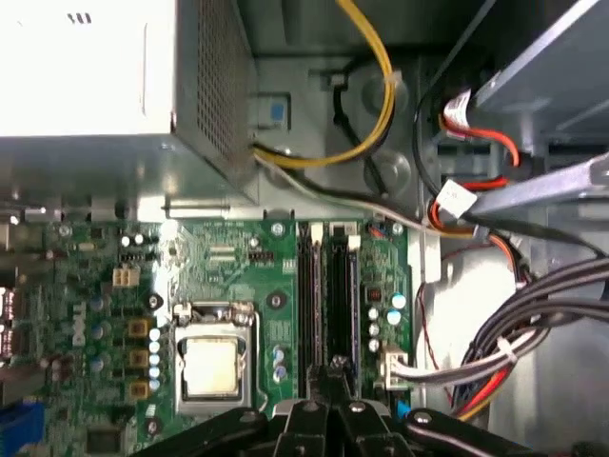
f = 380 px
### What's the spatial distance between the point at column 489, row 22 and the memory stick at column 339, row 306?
About 15.8 cm.

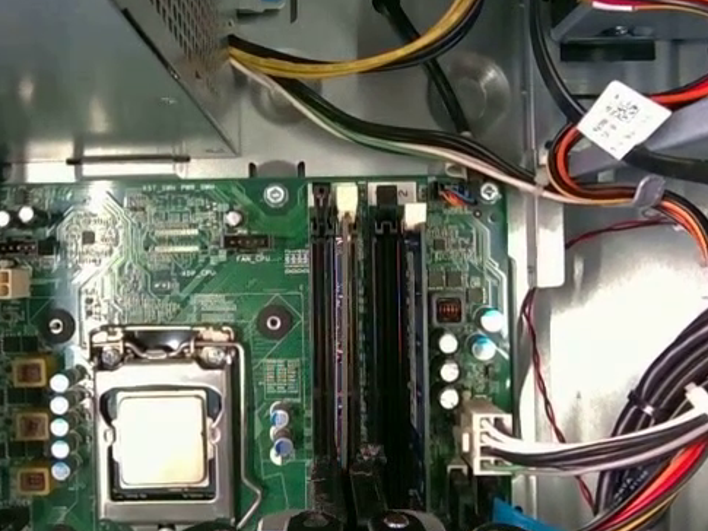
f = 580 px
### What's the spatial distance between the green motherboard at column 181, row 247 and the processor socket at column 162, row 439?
About 6.5 cm.

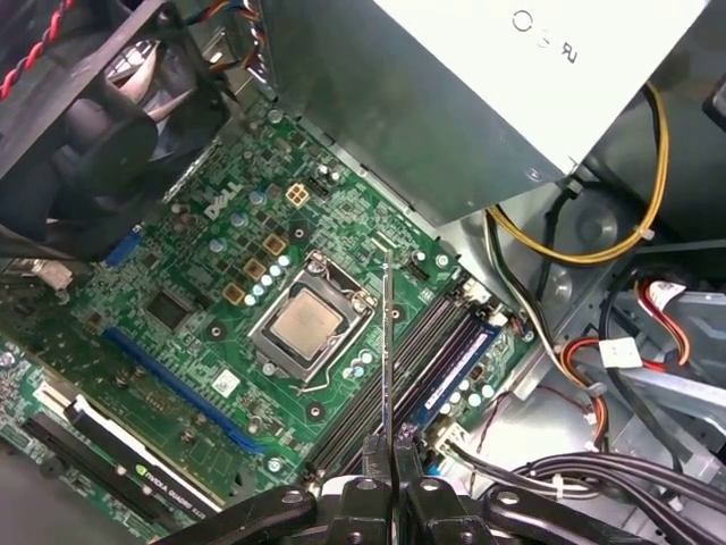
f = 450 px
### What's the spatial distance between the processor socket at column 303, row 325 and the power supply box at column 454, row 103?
About 15.6 cm.

